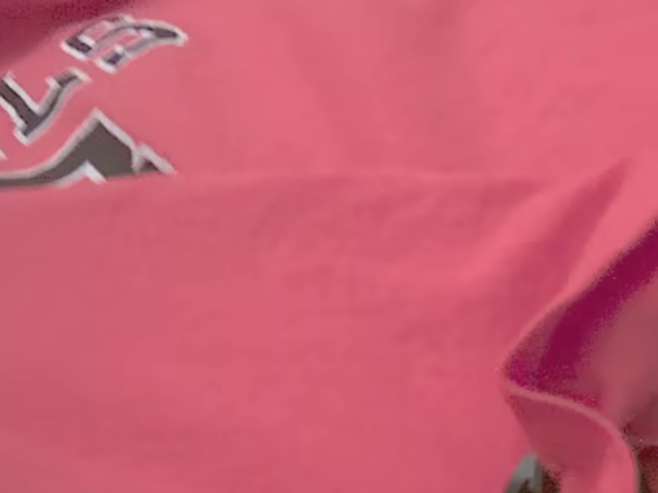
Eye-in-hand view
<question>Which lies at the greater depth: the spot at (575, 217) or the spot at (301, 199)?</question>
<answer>The spot at (301, 199)</answer>
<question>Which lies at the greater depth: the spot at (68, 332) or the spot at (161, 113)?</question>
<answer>The spot at (161, 113)</answer>
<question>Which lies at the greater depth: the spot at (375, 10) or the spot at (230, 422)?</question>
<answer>The spot at (375, 10)</answer>
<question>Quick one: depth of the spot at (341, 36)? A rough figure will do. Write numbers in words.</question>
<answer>Twenty-one centimetres</answer>
